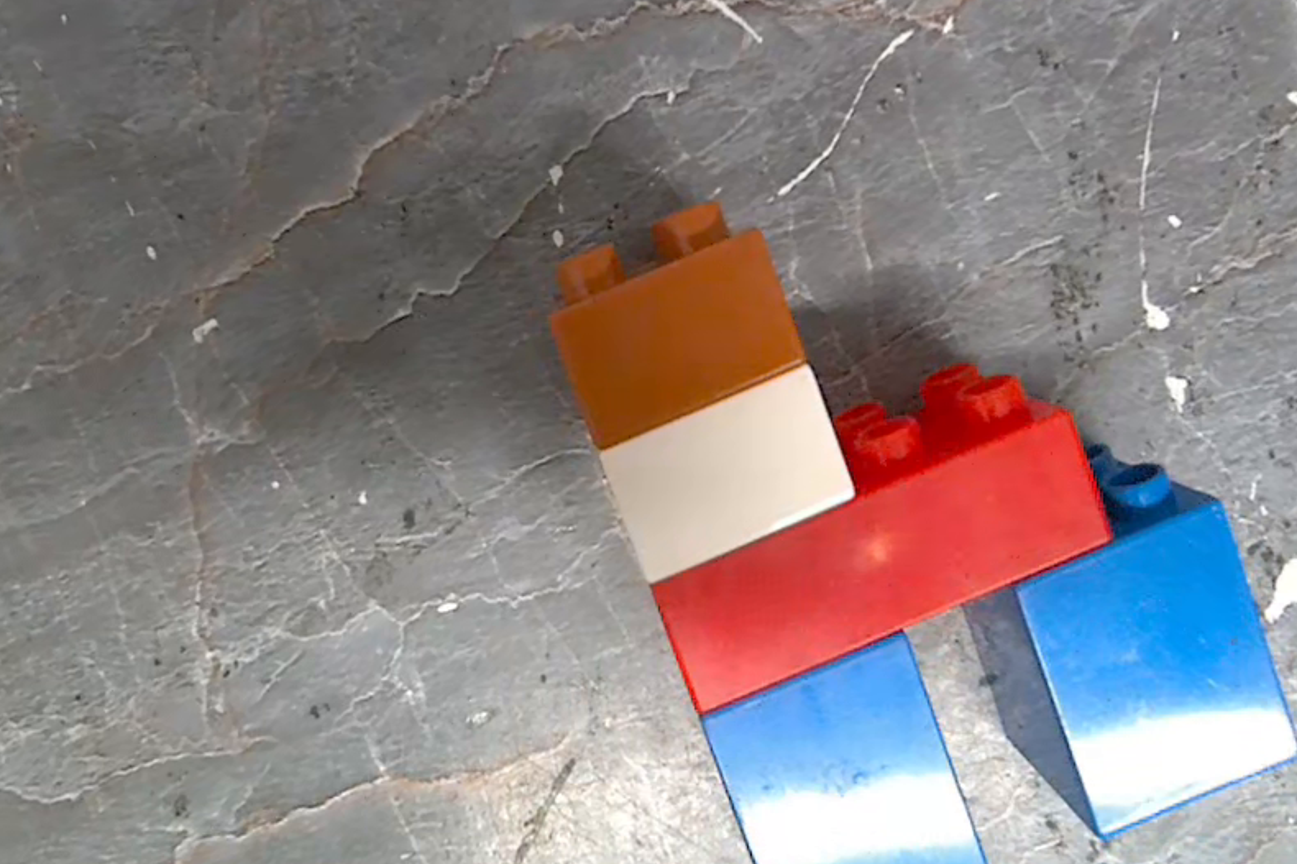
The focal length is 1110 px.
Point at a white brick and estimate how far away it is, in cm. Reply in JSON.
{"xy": [721, 472], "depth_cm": 15.2}
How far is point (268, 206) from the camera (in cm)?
17.9
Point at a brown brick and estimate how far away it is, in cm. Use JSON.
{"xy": [672, 332], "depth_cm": 15.0}
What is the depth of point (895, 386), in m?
0.183
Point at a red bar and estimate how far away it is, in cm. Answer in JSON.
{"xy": [877, 562], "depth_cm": 15.4}
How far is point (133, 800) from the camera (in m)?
0.187
